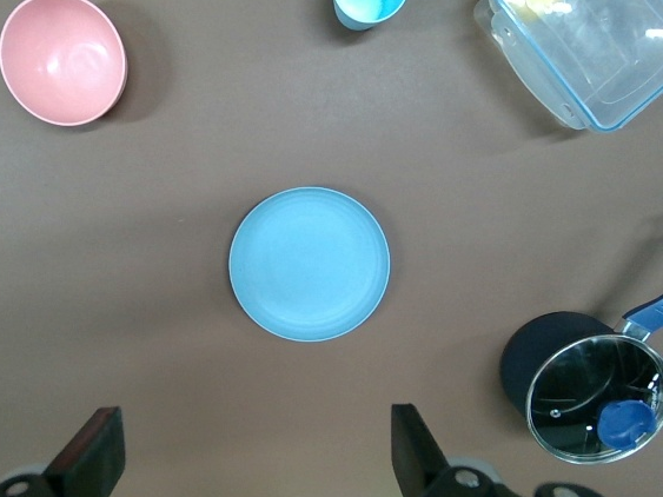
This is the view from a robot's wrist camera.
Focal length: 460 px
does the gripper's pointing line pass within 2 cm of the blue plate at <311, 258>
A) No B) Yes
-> A
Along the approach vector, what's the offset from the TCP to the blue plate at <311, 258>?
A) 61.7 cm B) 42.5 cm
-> B
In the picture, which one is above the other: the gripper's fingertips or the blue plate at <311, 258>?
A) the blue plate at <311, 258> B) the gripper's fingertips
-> A
